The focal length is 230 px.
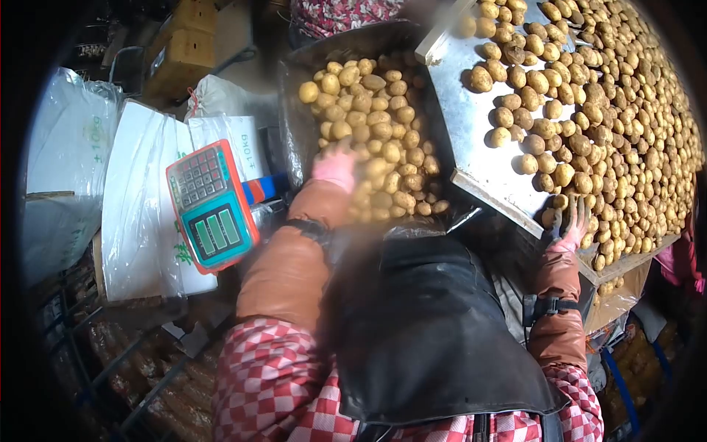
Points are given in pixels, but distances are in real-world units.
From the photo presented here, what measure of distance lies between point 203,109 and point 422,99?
818 mm

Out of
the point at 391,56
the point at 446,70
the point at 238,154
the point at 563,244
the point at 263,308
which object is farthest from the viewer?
the point at 238,154

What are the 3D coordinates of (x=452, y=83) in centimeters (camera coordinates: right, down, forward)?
(18.1, -28.9, 38.9)

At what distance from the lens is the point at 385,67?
0.483 m

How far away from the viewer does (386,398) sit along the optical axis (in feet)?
0.453

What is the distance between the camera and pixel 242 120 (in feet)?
1.921

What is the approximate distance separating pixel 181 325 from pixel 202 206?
91.4 cm

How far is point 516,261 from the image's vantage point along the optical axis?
108.2 cm

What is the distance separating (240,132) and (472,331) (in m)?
0.726

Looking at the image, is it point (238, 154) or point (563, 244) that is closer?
point (563, 244)

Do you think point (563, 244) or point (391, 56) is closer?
point (563, 244)

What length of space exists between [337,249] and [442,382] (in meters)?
0.287

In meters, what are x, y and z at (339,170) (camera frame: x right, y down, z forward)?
(-0.057, -0.106, 0.465)

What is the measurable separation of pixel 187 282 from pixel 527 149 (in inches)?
30.19

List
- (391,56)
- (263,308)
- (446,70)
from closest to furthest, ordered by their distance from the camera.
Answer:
(263,308)
(446,70)
(391,56)

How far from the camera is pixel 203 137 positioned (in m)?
0.425

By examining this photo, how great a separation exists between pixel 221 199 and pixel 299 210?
0.165m

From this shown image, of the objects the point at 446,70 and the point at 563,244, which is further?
the point at 446,70

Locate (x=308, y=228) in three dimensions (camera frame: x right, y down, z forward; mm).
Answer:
(-99, 12, 375)

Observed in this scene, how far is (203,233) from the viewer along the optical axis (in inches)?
14.40

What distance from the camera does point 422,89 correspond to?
0.474m

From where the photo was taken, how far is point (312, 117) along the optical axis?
52.5 cm

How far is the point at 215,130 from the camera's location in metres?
0.464
